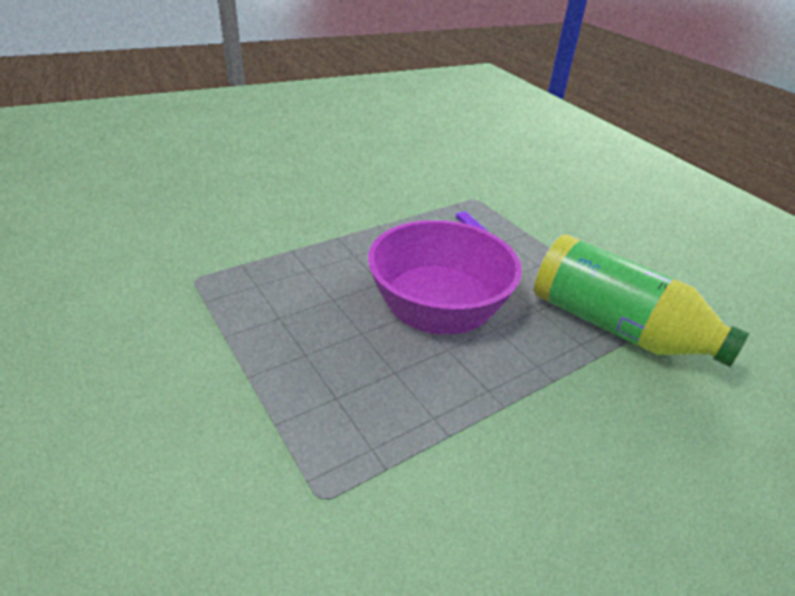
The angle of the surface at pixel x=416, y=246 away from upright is 22°.
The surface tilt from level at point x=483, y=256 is 68°.
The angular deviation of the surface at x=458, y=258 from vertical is 25°.
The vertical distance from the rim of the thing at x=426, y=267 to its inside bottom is 4.0 centimetres.
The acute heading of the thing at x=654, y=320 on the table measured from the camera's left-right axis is 40°.
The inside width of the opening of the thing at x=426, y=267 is 12.3 centimetres.
